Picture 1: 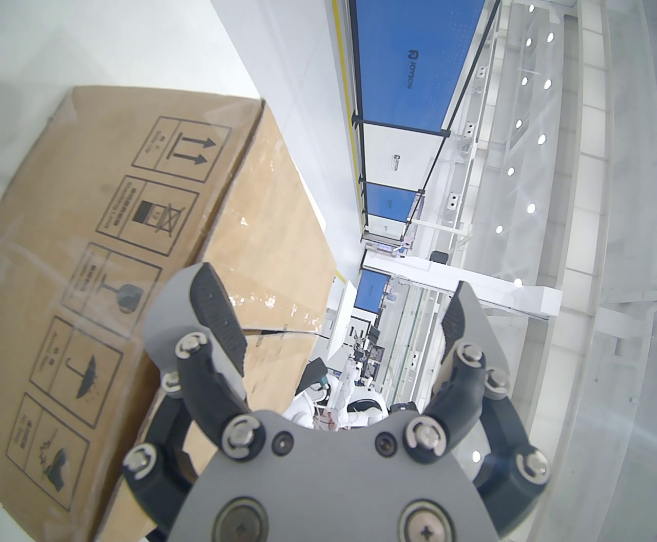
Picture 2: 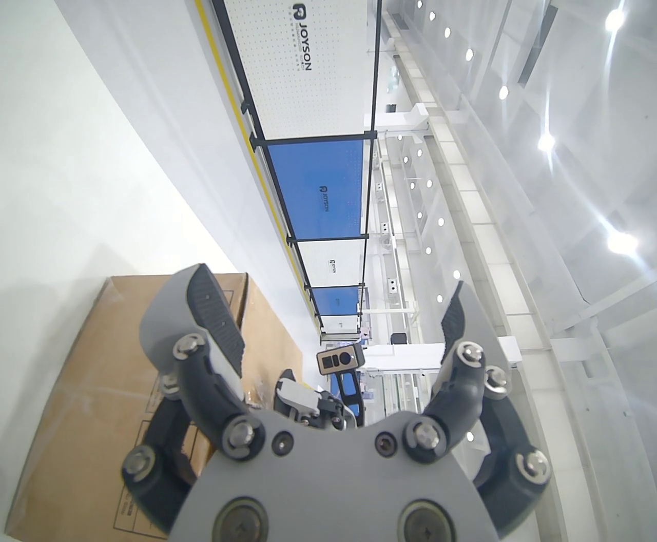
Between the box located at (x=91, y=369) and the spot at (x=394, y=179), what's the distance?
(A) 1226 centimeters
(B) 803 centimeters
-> B
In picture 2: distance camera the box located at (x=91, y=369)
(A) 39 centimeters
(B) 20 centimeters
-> B
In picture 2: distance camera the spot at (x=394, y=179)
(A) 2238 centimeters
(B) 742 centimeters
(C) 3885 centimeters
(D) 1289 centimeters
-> B
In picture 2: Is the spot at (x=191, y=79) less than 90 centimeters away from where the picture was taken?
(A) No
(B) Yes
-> A
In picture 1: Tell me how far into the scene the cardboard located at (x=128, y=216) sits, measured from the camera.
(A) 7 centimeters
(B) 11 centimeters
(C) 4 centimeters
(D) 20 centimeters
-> B
